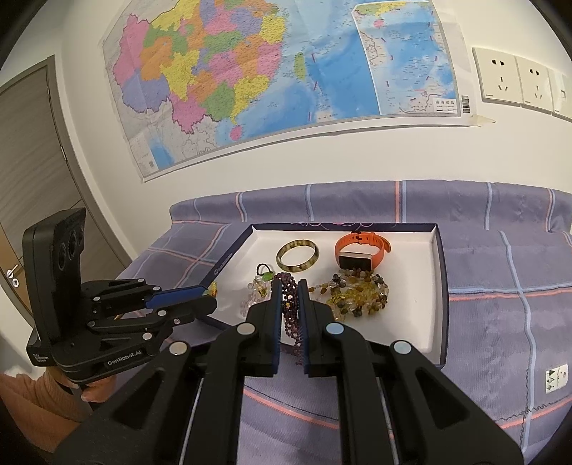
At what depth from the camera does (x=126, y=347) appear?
9.5cm

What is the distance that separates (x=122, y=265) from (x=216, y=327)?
4.737 feet

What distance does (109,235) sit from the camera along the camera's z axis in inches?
44.08

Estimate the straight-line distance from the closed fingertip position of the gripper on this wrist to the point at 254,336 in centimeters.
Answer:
5.6

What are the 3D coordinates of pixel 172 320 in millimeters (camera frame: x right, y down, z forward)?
(-88, 68, 141)

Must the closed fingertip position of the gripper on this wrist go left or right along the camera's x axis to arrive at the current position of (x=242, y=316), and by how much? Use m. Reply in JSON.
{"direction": "left", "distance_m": 0.059}

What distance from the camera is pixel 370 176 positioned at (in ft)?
1.17

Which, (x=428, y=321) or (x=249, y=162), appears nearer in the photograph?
(x=428, y=321)

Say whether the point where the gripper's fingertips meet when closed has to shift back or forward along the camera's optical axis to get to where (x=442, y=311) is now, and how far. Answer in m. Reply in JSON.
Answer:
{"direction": "forward", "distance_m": 0.032}

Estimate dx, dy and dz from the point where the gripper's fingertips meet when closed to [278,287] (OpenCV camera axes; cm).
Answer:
(-0.6, -0.7, -1.6)

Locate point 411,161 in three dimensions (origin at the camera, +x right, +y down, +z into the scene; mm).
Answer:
(202, -113, 307)

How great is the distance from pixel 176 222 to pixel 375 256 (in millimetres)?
611

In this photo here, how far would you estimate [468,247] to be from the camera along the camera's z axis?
220mm

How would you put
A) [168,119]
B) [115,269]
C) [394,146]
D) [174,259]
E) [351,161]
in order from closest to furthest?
[394,146], [351,161], [174,259], [168,119], [115,269]

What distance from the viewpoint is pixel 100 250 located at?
1.05 m

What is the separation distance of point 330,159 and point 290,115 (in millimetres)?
106

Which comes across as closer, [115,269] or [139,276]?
[139,276]

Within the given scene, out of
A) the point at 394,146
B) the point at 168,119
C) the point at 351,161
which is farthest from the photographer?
the point at 168,119

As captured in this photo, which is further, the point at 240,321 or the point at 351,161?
the point at 351,161

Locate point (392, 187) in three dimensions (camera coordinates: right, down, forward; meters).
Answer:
(0.172, -0.071, 0.329)

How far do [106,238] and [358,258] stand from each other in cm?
155.2

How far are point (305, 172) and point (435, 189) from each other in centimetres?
24.0

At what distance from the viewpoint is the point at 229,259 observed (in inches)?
13.28

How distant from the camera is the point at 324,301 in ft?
0.79

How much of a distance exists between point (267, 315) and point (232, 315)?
0.642 ft

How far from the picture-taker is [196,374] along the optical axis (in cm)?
6.2

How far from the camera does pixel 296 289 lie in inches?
4.86
